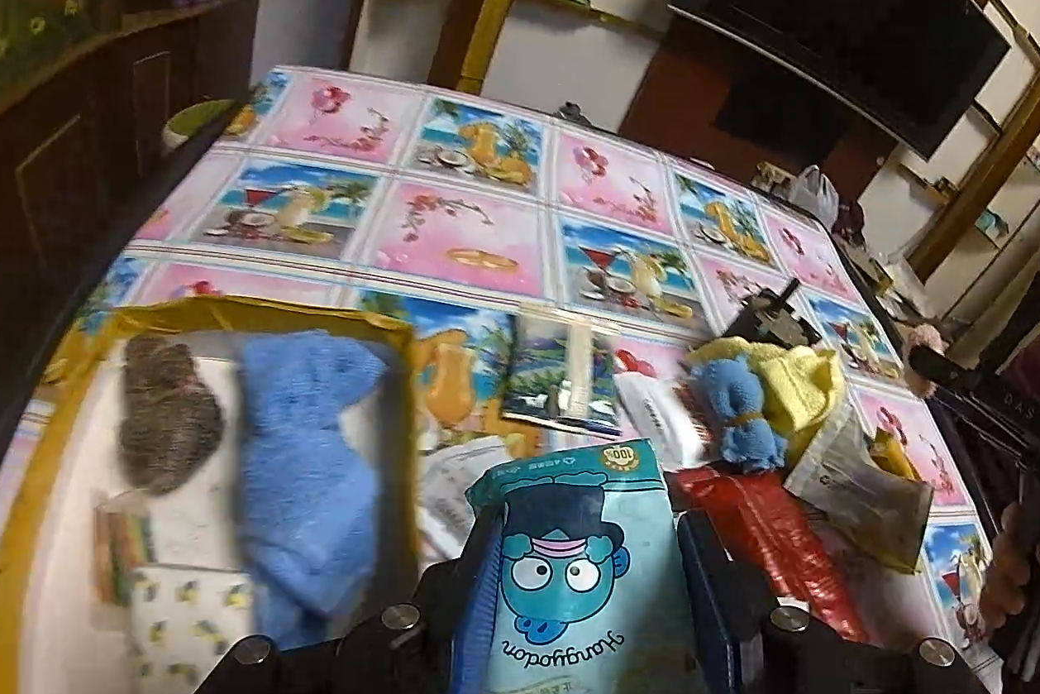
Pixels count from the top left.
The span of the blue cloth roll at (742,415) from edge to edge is 3.5 centimeters.
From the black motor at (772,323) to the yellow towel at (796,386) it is 5.8 centimeters.
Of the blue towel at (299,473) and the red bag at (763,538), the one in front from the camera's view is the blue towel.
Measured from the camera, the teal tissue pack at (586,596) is 9.7 centimeters away.
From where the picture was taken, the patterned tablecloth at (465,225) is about 37.8 centimeters away.
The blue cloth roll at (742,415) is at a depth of 29.8 centimeters.
